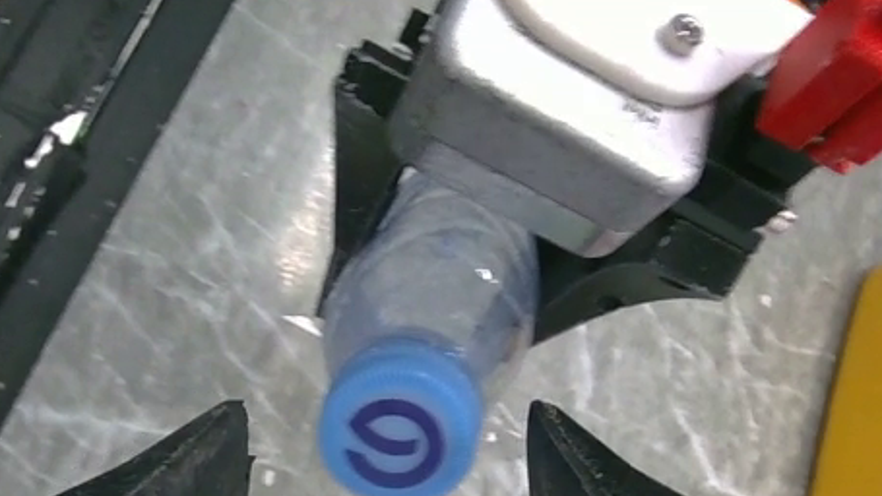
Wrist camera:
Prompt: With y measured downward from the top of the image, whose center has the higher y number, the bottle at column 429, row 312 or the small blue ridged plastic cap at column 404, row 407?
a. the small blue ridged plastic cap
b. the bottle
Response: a. the small blue ridged plastic cap

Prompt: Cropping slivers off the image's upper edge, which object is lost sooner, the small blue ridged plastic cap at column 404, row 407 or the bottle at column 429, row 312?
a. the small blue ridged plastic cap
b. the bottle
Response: b. the bottle

